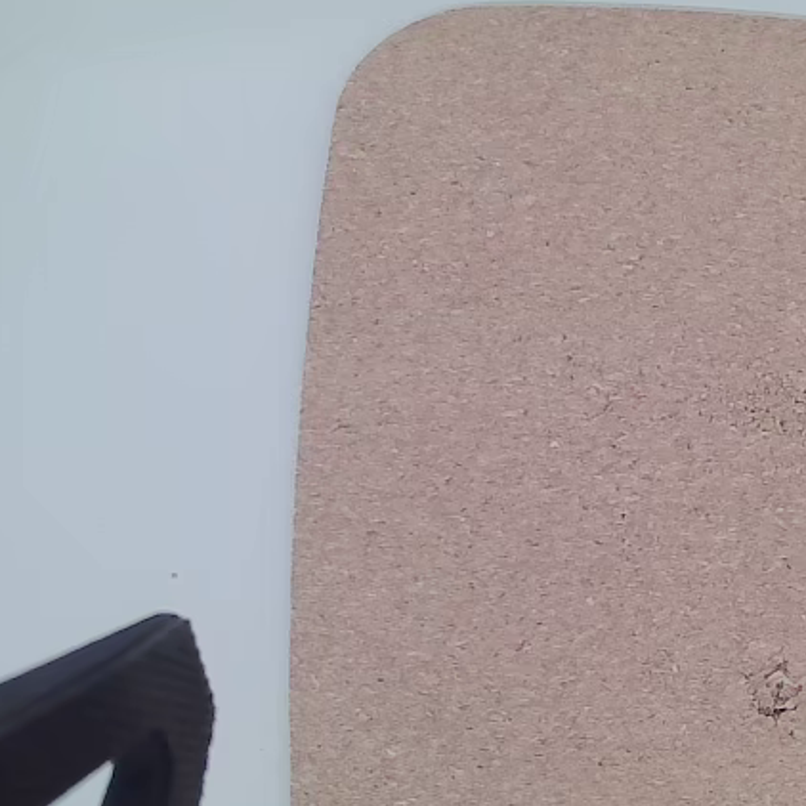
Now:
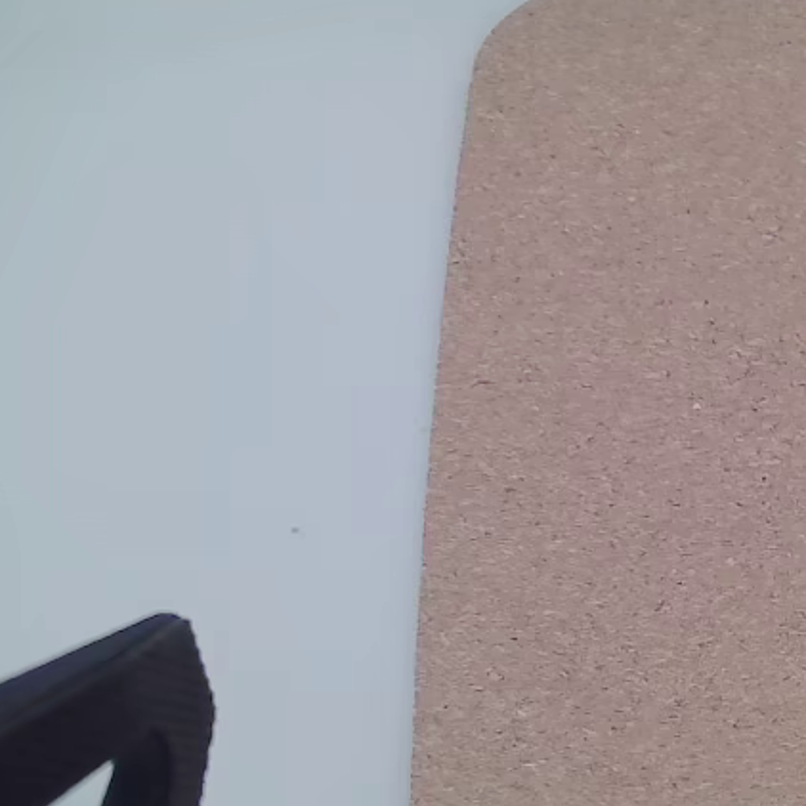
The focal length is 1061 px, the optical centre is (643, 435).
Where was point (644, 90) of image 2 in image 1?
[505, 120]
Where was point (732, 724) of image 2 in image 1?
[598, 763]
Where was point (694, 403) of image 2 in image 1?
[551, 441]
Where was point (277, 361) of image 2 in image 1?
[155, 409]
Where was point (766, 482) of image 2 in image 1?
[626, 519]
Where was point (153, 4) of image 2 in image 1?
[45, 53]
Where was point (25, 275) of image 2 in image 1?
out of view
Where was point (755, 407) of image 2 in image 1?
[614, 443]
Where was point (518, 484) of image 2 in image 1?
[380, 526]
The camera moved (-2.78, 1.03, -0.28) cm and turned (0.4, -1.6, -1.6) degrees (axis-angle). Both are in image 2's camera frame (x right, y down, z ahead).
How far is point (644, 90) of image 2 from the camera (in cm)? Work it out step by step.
Match in image 1: (505, 120)
Lens distortion: too large to triangulate
Depth by eye ≈ 28.0 cm
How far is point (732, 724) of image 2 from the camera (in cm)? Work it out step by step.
Match in image 1: (598, 763)
Lens distortion: too large to triangulate
Depth by eye ≈ 24.7 cm
